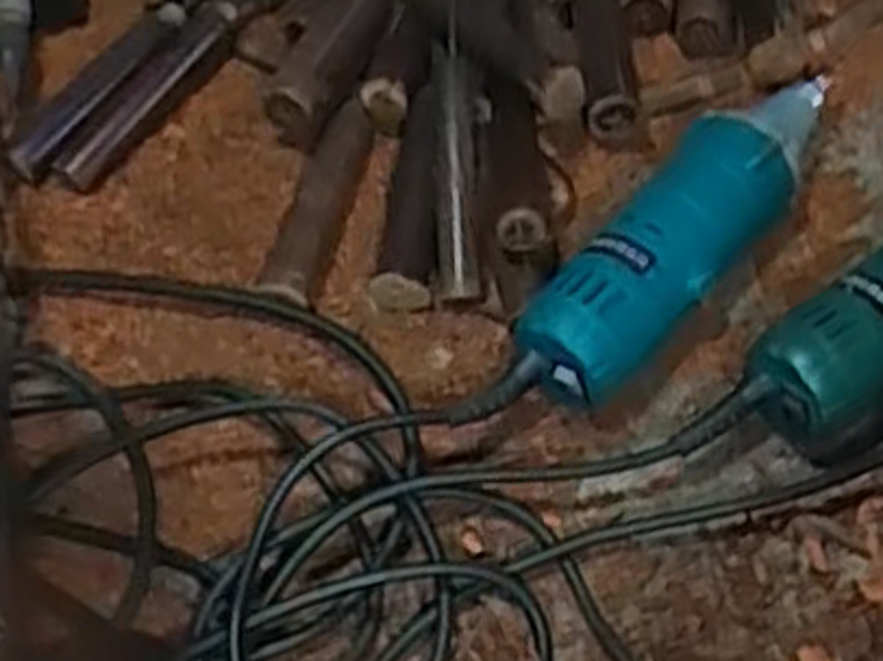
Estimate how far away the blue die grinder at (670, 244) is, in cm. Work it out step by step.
Opposite edges: (824, 80), (542, 383)
Physical span: about 18.3 cm
Apparent span = sqrt((824 - 542)^2 + (383 - 80)^2) = 414 px
Focal length: about 1350 px
Distance = focal length * physical span / apparent span = 1350 * 18.3 / 414 = 59.7 cm
